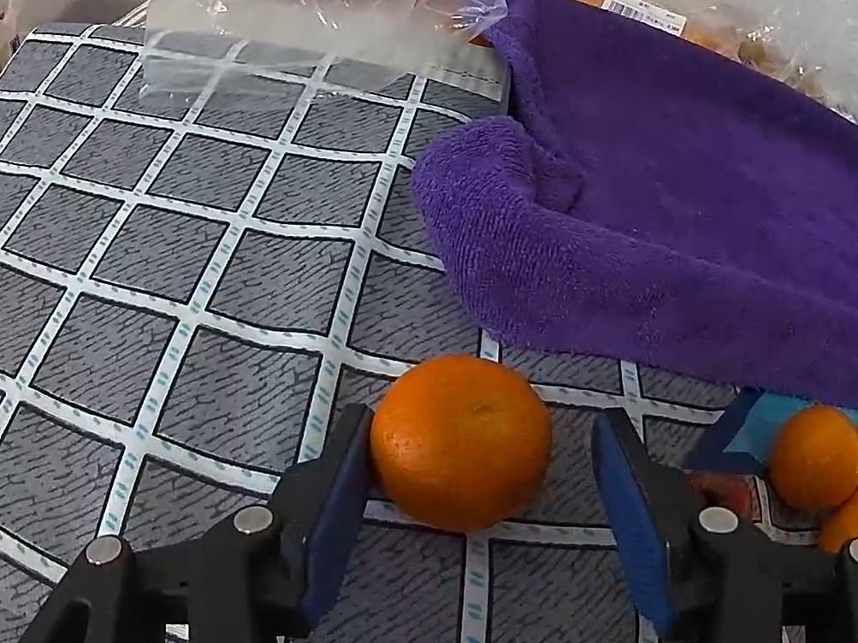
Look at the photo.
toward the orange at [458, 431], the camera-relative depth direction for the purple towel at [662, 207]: closer
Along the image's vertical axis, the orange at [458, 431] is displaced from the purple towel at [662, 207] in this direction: down.
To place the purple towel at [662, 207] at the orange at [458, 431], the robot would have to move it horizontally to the left in the image.
